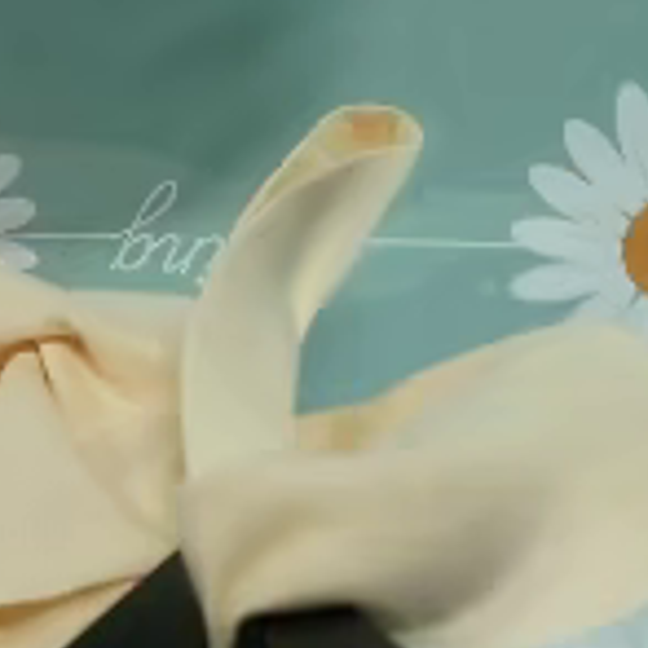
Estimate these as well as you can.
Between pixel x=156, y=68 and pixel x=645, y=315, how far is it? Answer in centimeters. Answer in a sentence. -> A straight line from pixel x=645, y=315 to pixel x=156, y=68 would be 22.5 cm long.
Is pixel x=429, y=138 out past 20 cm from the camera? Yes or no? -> yes
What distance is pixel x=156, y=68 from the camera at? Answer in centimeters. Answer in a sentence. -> The depth of pixel x=156, y=68 is 42.7 cm.
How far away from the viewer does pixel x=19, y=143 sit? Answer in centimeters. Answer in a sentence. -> The distance between the lens and pixel x=19, y=143 is 43.9 cm.
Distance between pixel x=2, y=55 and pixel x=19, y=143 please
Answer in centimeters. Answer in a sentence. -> In the real scene, pixel x=2, y=55 and pixel x=19, y=143 are separated by 3.8 cm, point to point.
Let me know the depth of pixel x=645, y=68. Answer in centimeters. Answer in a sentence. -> The range from the camera to pixel x=645, y=68 is 40.8 cm.
